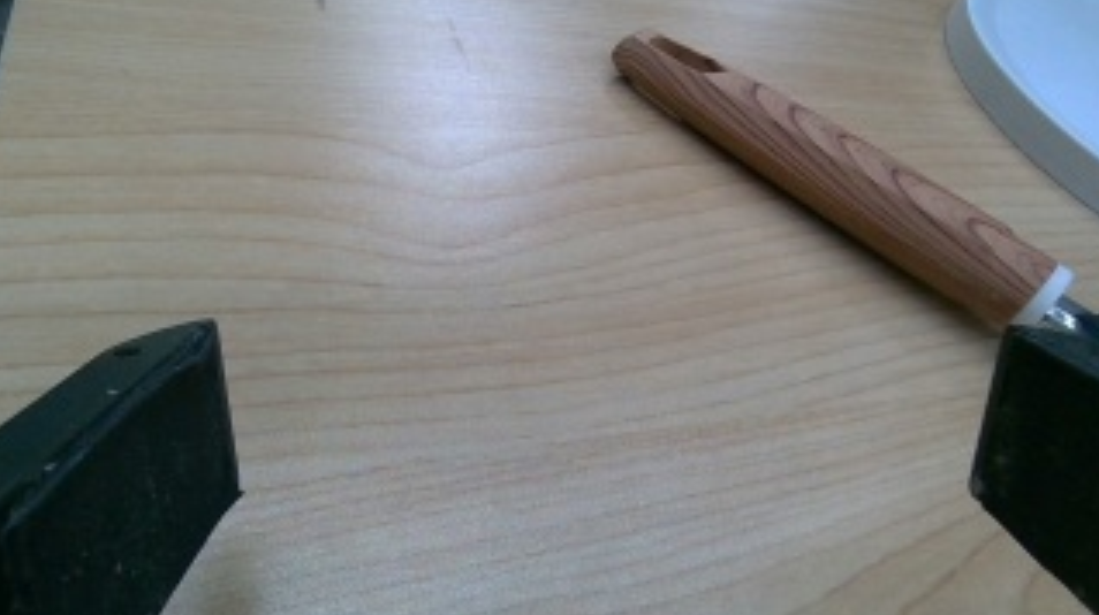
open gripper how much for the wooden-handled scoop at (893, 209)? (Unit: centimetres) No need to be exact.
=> 2 cm
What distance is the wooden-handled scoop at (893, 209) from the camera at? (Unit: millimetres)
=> 172 mm
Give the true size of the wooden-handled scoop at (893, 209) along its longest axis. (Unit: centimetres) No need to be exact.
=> 12 cm
